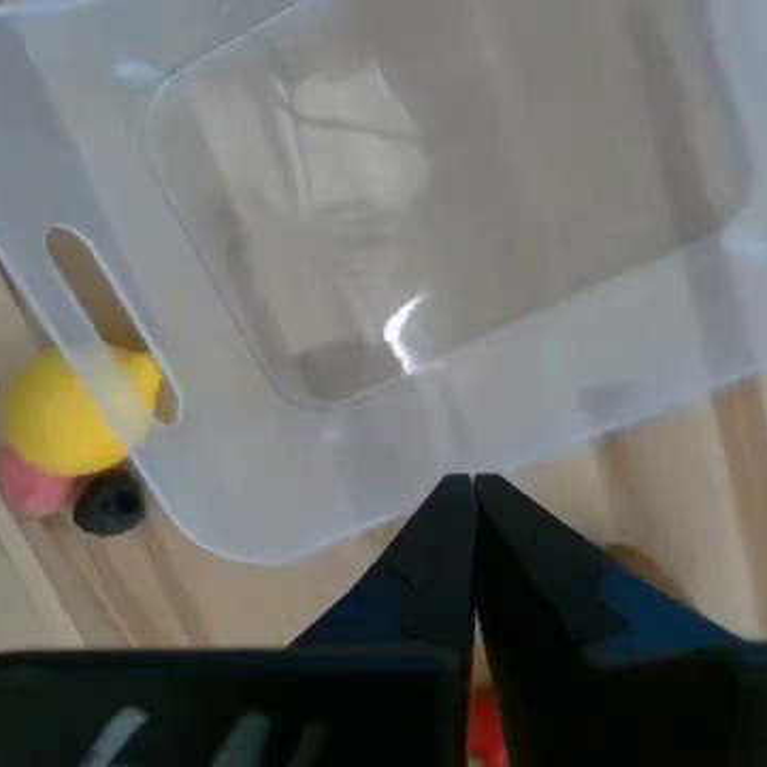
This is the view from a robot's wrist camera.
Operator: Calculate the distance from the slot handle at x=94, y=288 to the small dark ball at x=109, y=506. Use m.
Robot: Estimated: 0.078 m.
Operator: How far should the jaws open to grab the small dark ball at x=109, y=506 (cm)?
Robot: 2.5 cm or so.
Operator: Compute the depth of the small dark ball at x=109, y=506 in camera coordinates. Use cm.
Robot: The camera is 24.8 cm from the small dark ball at x=109, y=506.
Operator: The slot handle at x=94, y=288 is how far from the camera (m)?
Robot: It's 0.241 m away.
